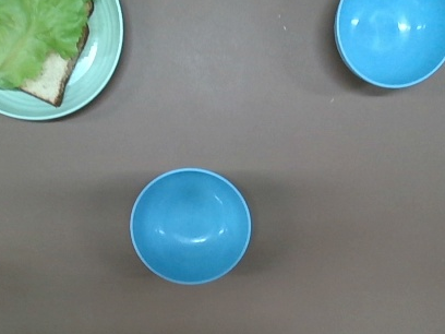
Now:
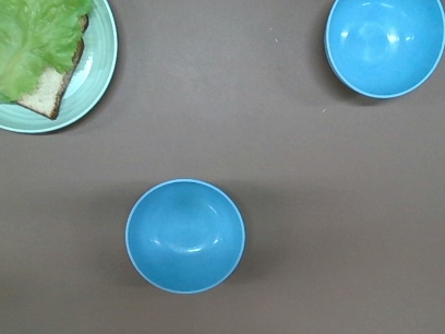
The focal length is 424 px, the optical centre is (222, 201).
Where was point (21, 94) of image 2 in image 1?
[25, 80]
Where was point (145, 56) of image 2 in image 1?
[151, 42]
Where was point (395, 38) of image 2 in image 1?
[406, 27]
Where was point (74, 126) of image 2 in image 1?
[78, 113]
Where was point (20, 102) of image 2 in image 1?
[24, 88]
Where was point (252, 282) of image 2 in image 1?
[257, 273]
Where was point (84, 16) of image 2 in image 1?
[89, 1]
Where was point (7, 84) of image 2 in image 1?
[10, 70]
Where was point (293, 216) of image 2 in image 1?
[300, 207]
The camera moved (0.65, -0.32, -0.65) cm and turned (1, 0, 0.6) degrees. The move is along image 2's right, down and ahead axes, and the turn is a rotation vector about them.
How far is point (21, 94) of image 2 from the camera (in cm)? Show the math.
Match in image 1: (25, 80)
Lens distortion: small
Corrected for the turn = (25, 80) rotated by (-1, 0, -0.6) degrees = (25, 90)
Disparity in x = 25 - 21 = 4 px, too small to triangulate
Estimated depth ≈ 46.5 cm
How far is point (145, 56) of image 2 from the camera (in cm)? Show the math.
Match in image 1: (151, 42)
Lens distortion: small
Corrected for the turn = (151, 42) rotated by (-1, 0, -0.6) degrees = (150, 51)
Disparity in x = 150 - 145 = 5 px, too small to triangulate
Estimated depth ≈ 48.7 cm
